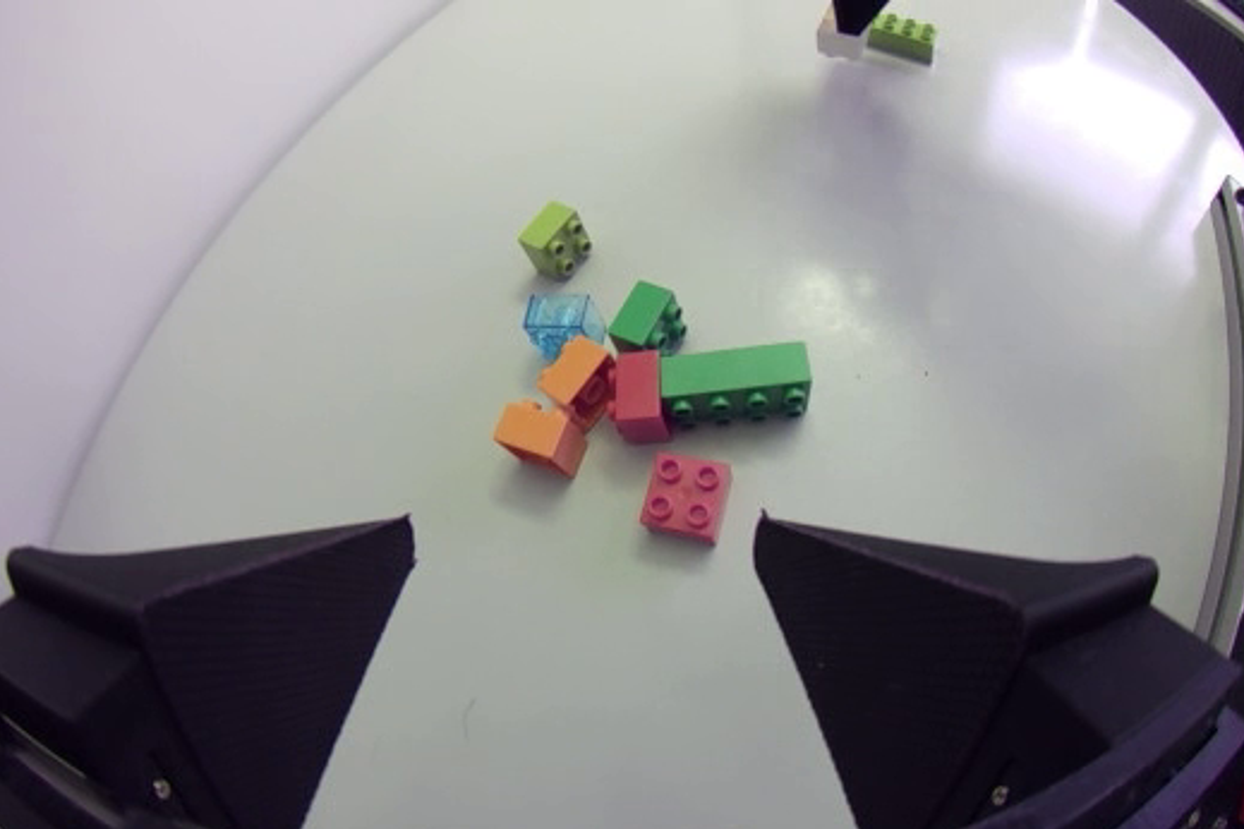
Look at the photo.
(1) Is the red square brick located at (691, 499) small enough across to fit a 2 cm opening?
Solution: no
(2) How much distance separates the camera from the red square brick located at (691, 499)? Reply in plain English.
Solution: The distance from the camera to the red square brick located at (691, 499) is 214 mm.
